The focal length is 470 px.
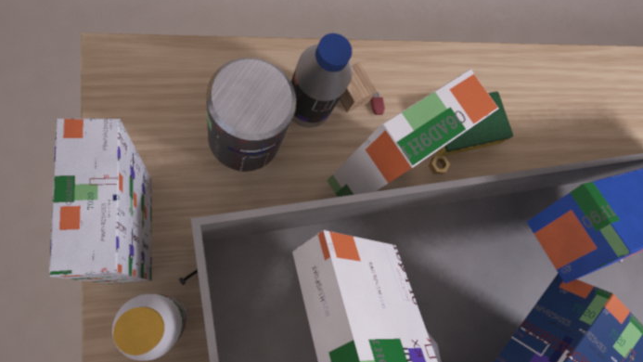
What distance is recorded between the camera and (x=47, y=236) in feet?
3.489

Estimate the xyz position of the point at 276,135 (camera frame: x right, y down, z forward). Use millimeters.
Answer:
(-38, -38, 394)

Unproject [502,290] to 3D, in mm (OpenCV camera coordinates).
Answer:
(201, 121, 514)

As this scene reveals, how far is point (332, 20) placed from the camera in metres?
1.355

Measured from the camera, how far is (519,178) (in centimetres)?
42.4

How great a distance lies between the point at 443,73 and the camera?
22.32 inches

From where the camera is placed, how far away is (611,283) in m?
0.547

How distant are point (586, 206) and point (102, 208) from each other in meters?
0.359

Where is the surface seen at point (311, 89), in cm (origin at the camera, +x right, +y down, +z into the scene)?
(-0.9, -8.3, 42.8)

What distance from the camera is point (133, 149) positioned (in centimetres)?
35.6

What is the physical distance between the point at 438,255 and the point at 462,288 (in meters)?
0.044

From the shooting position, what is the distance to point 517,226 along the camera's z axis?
1.761 ft

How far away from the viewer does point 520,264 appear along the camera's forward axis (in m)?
0.527

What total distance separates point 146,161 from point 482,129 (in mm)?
362

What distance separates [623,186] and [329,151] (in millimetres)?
277

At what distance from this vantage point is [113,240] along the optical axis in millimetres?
288
